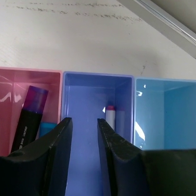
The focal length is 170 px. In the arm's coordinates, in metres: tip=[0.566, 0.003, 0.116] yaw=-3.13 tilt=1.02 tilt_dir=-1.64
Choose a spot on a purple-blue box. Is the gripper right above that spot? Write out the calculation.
Purple-blue box: at (81, 93)
Going straight down, the gripper lands at: (78, 122)
Error right in the picture: about 0.003 m
Error up in the picture: about 0.040 m
Picture right, in the arm's axes = (cos(yaw), sin(yaw)) = (cos(-3.13), sin(-3.13)) = (-1.000, -0.012)
Picture up, in the arm's axes = (-sin(yaw), cos(yaw)) = (0.012, -1.000)
Move = error right * picture right + error up * picture up = 0.003 * (-1.000, -0.012) + 0.040 * (0.012, -1.000) = (-0.003, -0.040) m
Goal = tip + move = (0.566, 0.003) + (-0.003, -0.040) = (0.563, -0.037) m
Length of the move = sqrt((-0.003)^2 + (-0.040)^2) = 0.040 m
Lined up (within 0.02 m)? 0.040 >= 0.02, so no
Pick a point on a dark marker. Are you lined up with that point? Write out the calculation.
Dark marker: at (30, 115)
Going straight down, the gripper lands at: (78, 122)
Error right in the picture: about -0.062 m
Error up in the picture: about 0.009 m
Picture right, in the arm's axes = (cos(yaw), sin(yaw)) = (cos(-3.13), sin(-3.13)) = (-1.000, -0.012)
Picture up, in the arm's axes = (-sin(yaw), cos(yaw)) = (0.012, -1.000)
Move = error right * picture right + error up * picture up = -0.062 * (-1.000, -0.012) + 0.009 * (0.012, -1.000) = (0.062, -0.008) m
Goal = tip + move = (0.566, 0.003) + (0.062, -0.008) = (0.628, -0.005) m
Length of the move = sqrt(0.062^2 + (-0.008)^2) = 0.063 m
Lined up (within 0.02 m)? 0.063 >= 0.02, so no
